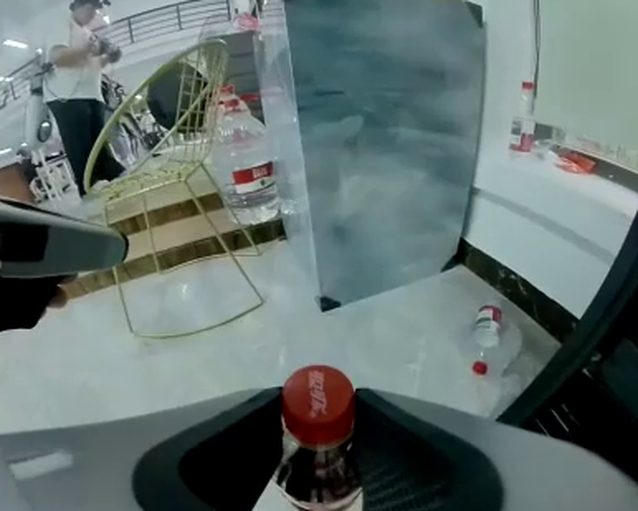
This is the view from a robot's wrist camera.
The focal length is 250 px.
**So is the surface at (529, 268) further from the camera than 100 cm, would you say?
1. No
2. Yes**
1. No

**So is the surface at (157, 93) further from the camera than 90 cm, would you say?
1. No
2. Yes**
2. Yes

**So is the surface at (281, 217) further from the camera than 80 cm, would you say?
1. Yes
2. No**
1. Yes

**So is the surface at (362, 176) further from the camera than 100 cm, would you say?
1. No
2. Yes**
1. No

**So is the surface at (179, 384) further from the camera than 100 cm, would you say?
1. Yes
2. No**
2. No

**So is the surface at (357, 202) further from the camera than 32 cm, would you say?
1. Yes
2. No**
1. Yes

